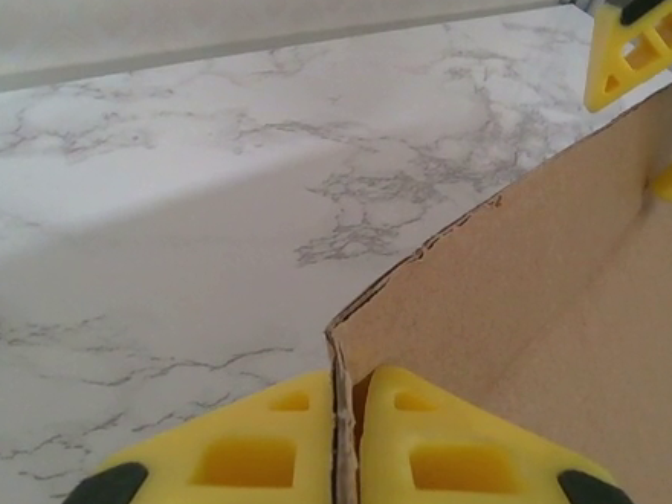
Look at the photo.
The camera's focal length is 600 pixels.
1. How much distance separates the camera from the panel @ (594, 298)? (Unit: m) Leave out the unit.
0.181
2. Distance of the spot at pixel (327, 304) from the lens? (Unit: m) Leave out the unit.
0.288
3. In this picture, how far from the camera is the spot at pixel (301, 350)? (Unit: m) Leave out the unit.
0.267
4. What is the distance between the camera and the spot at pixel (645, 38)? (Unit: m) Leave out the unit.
0.194
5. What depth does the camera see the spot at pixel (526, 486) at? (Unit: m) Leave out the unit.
0.063
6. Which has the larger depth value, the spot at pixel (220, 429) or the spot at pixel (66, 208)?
spot at pixel (66, 208)
